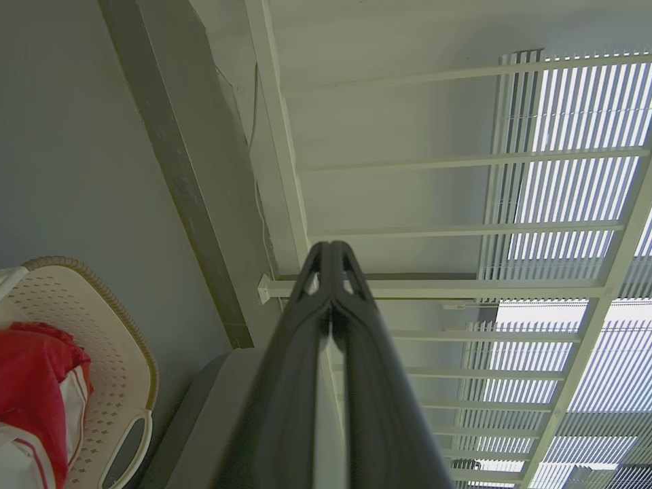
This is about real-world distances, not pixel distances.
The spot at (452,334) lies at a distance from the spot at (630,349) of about 0.645 metres.
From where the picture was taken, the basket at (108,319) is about 0.435 metres away.
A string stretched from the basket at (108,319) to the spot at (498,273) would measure 0.983 metres.
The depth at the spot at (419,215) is 1.029 metres.
